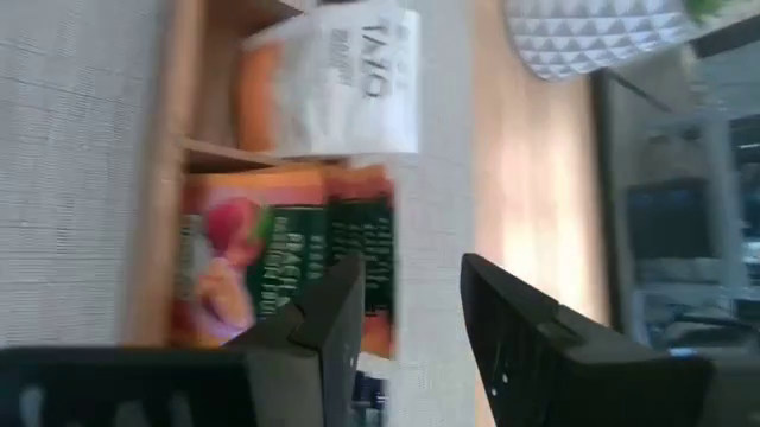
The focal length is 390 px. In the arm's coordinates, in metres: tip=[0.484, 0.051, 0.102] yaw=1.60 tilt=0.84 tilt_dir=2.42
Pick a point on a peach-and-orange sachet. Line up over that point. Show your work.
Peach-and-orange sachet: at (285, 260)
Where the gripper would land: (267, 286)
Gap right in the image: about -0.018 m, after correcting for the viewing angle (in raw pixels, the point is right of the landing spot)
Gap up in the image: about 0.009 m
Image right, in the arm's axes = (cos(yaw), sin(yaw)) = (cos(1.60), sin(1.60)) = (-0.029, 1.000)
Image up, in the arm's axes = (-sin(yaw), cos(yaw)) = (-1.000, -0.029)
Move = gap right * image right + gap up * image up = -0.018 * (-0.029, 1.000) + 0.009 * (-1.000, -0.029) = (-0.008, -0.018) m
New position = tip + move = (0.484, 0.051) + (-0.008, -0.018) = (0.476, 0.033) m
Distance to move = sqrt((-0.008)^2 + (-0.018)^2) = 0.01970 m
Lined up already (within 0.02 m)? 0.01970 < 0.02, so yes
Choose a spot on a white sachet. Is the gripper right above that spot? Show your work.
White sachet: at (355, 85)
Where the gripper would land: (267, 286)
Gap right in the image: about 0.010 m
Gap up in the image: about 0.087 m
Image right, in the arm's axes = (cos(yaw), sin(yaw)) = (cos(1.60), sin(1.60)) = (-0.029, 1.000)
Image up, in the arm's axes = (-sin(yaw), cos(yaw)) = (-1.000, -0.029)
Move = gap right * image right + gap up * image up = 0.010 * (-0.029, 1.000) + 0.087 * (-1.000, -0.029) = (-0.087, 0.007) m
New position = tip + move = (0.484, 0.051) + (-0.087, 0.007) = (0.397, 0.058) m
Distance to move = sqrt((-0.087)^2 + 0.007^2) = 0.087 m
Lined up (within 0.02 m)? 0.087 >= 0.02, so no
